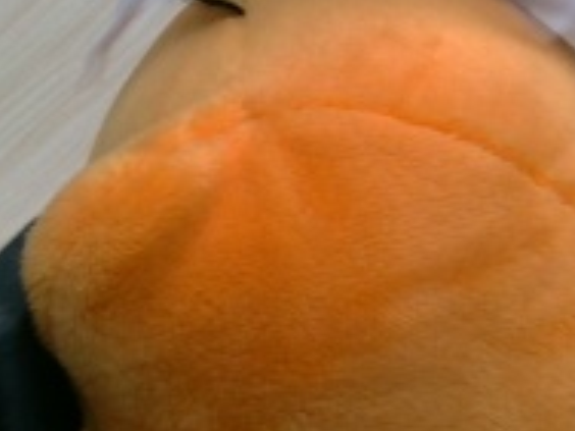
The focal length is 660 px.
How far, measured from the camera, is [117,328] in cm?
6.3

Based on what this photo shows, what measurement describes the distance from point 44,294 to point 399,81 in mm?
40

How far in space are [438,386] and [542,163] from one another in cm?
2.4

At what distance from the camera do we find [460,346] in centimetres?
6.3

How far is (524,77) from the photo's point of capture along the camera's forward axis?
6.6 cm

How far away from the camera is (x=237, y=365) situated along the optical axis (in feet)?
0.205

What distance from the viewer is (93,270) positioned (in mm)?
62

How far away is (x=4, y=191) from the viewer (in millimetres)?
221

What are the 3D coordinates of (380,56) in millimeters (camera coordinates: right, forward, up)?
(9, 64, 15)

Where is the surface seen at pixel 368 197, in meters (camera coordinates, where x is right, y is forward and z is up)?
(0.008, 0.062, 0.002)

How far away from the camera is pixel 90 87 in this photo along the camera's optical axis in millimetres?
258

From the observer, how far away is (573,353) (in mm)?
64

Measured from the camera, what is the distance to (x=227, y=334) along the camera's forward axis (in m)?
0.062

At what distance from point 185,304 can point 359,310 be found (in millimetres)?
16

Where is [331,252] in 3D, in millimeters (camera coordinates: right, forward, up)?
(4, 61, -3)

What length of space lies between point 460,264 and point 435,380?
11mm

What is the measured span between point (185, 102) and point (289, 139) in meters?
0.012
